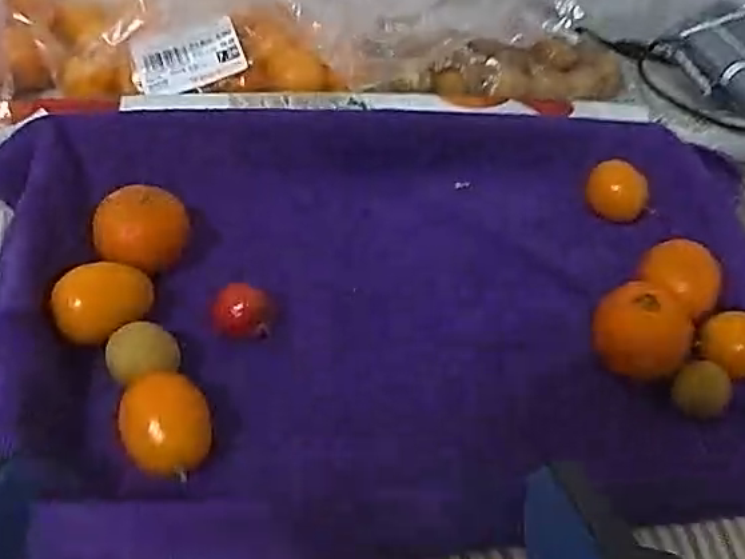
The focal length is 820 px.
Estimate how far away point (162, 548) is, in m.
0.238
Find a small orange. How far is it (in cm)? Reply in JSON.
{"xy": [139, 227], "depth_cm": 33.0}
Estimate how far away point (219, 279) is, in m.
0.347
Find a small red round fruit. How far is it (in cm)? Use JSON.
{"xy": [242, 312], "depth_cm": 31.6}
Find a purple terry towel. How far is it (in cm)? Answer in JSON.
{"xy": [435, 263], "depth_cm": 36.6}
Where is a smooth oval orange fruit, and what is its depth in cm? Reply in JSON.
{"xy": [94, 299], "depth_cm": 30.1}
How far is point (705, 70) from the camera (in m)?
0.455
